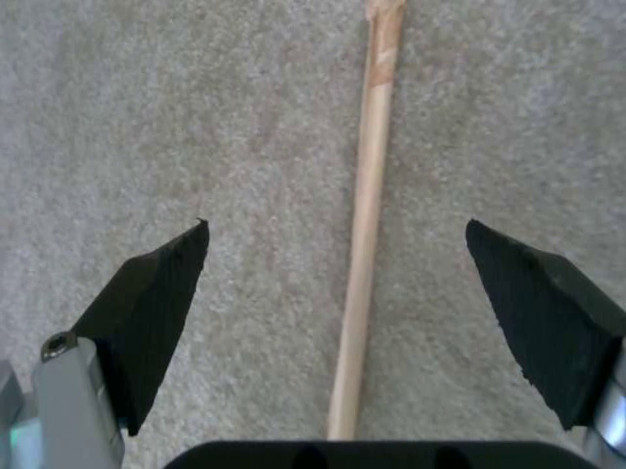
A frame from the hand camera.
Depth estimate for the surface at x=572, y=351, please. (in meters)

0.075 meters.

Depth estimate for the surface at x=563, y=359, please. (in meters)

0.077 meters.

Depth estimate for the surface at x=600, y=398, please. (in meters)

0.070 meters.

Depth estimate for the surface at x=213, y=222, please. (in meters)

0.202 meters.

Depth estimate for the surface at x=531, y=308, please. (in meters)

0.088 meters.

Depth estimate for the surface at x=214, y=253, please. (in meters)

0.201 meters.

